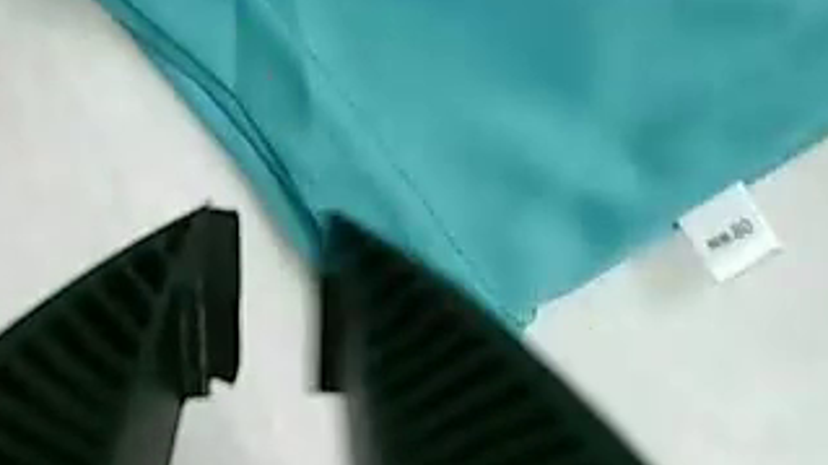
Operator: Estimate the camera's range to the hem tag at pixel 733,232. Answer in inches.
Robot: Its depth is about 8.9 in.
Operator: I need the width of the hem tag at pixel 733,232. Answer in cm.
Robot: I'd put it at 1.4 cm.
